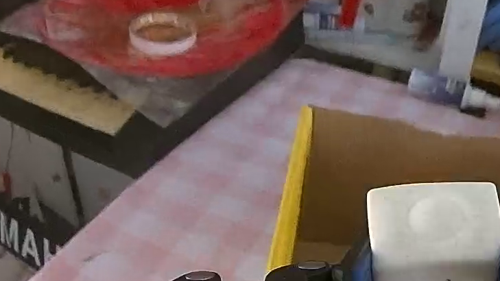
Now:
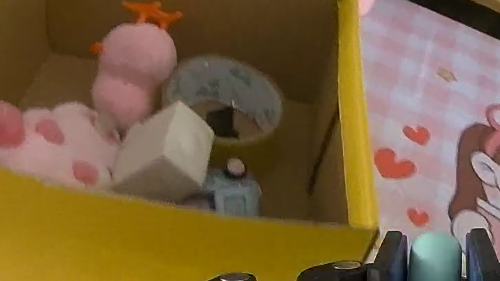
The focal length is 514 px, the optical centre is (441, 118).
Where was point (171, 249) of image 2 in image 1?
out of view
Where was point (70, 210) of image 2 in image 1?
out of view
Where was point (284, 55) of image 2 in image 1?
out of view
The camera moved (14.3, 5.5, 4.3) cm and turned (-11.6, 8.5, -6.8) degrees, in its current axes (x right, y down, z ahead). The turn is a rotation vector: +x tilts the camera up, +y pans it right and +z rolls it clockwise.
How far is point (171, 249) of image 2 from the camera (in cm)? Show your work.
Match in image 1: out of view, so can't triangulate
Estimated depth ≈ 17.3 cm
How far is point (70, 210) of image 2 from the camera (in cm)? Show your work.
Match in image 1: out of view, so can't triangulate
Estimated depth ≈ 15.0 cm
